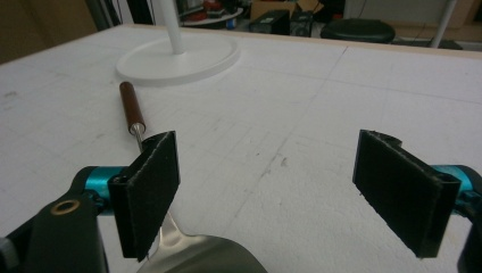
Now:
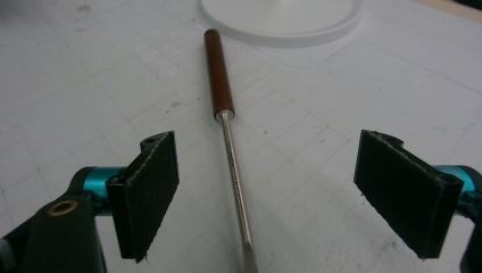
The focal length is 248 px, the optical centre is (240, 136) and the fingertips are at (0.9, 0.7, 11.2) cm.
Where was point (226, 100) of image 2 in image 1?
[137, 117]
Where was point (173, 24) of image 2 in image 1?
[94, 88]
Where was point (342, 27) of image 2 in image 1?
[227, 60]
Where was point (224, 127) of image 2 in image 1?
[138, 136]
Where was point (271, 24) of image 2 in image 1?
[173, 69]
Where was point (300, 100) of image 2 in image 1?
[198, 110]
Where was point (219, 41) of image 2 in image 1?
[132, 86]
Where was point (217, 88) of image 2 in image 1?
[130, 112]
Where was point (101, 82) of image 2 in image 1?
[31, 137]
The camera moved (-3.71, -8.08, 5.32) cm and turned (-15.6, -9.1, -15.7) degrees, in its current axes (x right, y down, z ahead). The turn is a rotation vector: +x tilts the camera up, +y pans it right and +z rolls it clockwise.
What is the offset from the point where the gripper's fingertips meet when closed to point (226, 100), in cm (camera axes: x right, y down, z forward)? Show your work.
In image 1: (137, 117)
Lens distortion: small
Without the rotation = (137, 117) rotated by (15.6, 9.1, 15.7) degrees = (193, 26)
Parallax in y = 26 − 100 = -74 px
Pixels from centre = 26 − 136 = -110 px
Depth = (focal length × move down − pixels from centre × move ahead) ÷ parallax = (248 × (-8.08) − (-110) × 5.32) ÷ (-74) = (-2003.84 − (-585.2)) ÷ (-74) = -1418.64 ÷ (-74) = 19.2 cm
Right of the camera = (x − centre x) × depth ÷ focal length = (226 − 240) × 19.2 ÷ 248 = -1.1 cm
Down from the camera = (y − centre y) × depth ÷ focal length = (100 − 136) × 19.2 ÷ 248 = -2.8 cm
From the fingertips = (right, down, depth) − fingertips = (-1.1, -2.8, 19.2) − (0.9, 0.7, 11.2) = (-2.0, -3.5, 8.0) cm
Between the fingers? no
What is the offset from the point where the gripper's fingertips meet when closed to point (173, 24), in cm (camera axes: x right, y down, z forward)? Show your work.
In image 1: (94, 88)
Lens distortion: small
Without the rotation = (94, 88) rotated by (15.6, 9.1, 15.7) degrees = (157, -16)
Parallax in y = -16 − 24 = -40 px
Pixels from centre = -16 − 136 = -152 px
Depth = (focal length × move down − pixels from centre × move ahead) ÷ parallax = (248 × (-8.08) − (-152) × 5.32) ÷ (-40) = (-2003.84 − (-808.64)) ÷ (-40) = -1195.2 ÷ (-40) = 29.9 cm
Right of the camera ≈ -8.2 cm
Down from the camera ≈ -13.5 cm
From the fingertips = (right, down, depth) − fingertips = (-8.2, -13.5, 29.9) − (0.9, 0.7, 11.2) = (-9.1, -14.2, 18.7) cm
Between the fingers? no
